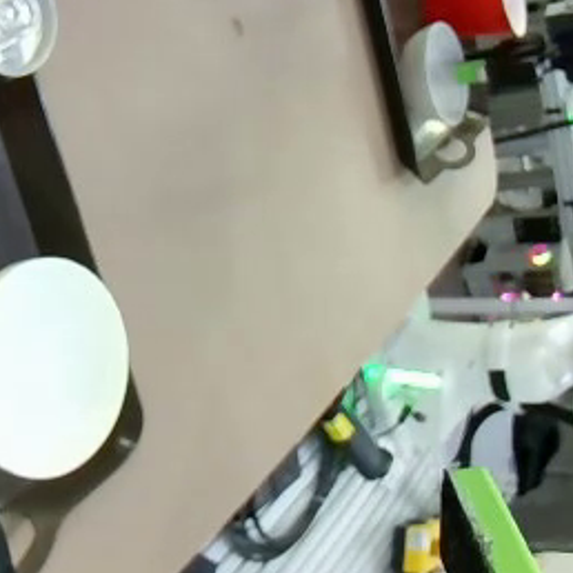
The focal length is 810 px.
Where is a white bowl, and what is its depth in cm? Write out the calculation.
Position in the image: (36, 343)
Edge pixels: (34, 260), (34, 478)
Size in pixels = 478 - 260 = 218 px
True size ≈ 10.9 cm
Depth = focal length · true size / size in pixels = 810 · 10.9 / 218 = 40.5 cm
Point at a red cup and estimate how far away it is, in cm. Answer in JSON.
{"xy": [480, 3], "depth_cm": 88.5}
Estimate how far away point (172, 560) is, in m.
0.543
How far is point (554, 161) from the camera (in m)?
2.442
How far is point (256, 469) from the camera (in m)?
0.632
